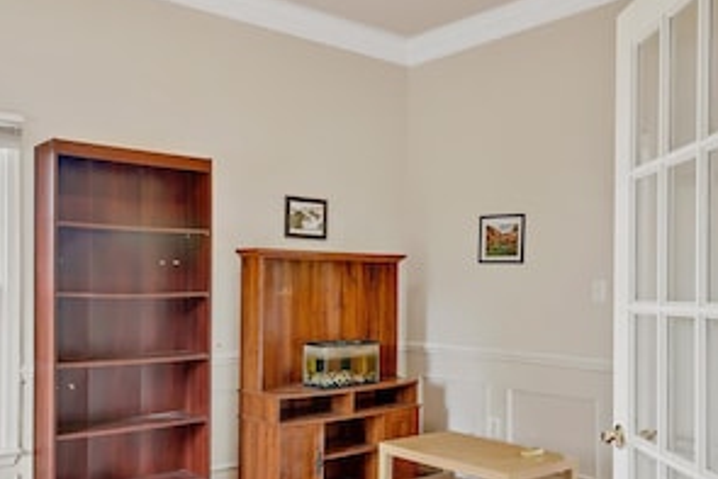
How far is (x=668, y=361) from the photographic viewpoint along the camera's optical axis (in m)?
1.61

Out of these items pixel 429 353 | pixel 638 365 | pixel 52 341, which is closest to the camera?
pixel 638 365

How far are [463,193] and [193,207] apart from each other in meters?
1.69

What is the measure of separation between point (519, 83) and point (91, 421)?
300 cm

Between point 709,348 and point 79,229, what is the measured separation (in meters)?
3.22

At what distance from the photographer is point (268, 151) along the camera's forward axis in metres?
4.66

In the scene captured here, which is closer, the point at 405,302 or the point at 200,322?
the point at 200,322

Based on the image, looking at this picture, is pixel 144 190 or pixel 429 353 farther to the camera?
pixel 429 353

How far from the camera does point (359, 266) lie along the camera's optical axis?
190 inches

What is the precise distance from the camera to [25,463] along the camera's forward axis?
3725 millimetres

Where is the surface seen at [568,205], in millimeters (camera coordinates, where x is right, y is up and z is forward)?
(1179, 185, 4239)

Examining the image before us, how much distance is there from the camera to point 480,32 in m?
4.79

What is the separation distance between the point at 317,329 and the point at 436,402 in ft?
3.21

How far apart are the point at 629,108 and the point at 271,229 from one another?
3027 mm

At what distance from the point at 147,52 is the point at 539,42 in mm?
2156

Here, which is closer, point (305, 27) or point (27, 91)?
point (27, 91)

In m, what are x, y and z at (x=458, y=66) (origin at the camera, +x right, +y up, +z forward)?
(0.65, 1.09, 4.97)

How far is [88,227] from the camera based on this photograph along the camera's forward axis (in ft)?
12.3

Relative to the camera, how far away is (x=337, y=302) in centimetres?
470

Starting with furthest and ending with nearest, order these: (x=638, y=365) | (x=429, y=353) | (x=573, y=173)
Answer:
(x=429, y=353) > (x=573, y=173) > (x=638, y=365)

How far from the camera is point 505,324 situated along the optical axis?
4.54 meters

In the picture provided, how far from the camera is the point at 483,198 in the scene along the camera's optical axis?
15.6 ft

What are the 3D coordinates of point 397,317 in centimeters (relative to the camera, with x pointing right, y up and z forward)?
(27, -52, 500)
